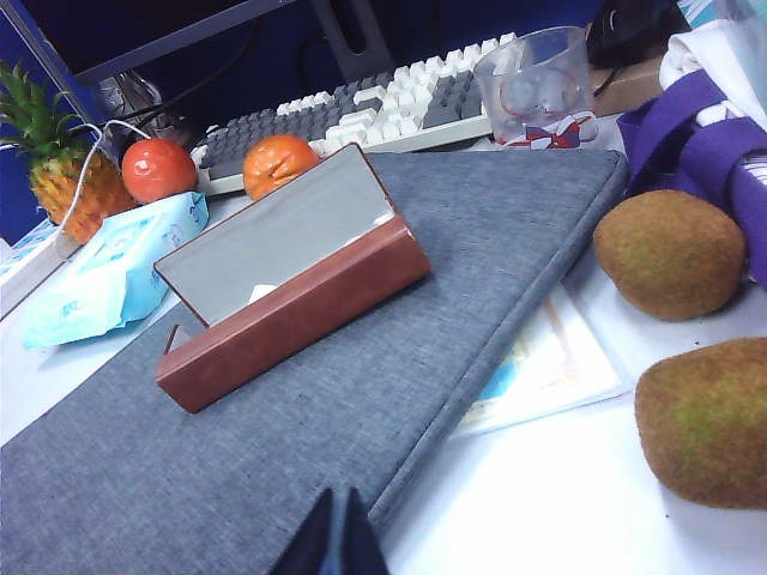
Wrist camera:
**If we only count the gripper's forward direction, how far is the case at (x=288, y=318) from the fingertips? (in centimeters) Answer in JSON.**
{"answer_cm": 18}

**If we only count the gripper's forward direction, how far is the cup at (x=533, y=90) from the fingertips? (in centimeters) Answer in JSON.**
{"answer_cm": 33}

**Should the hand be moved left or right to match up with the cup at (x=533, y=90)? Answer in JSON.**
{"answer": "right"}

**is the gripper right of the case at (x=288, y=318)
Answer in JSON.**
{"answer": true}

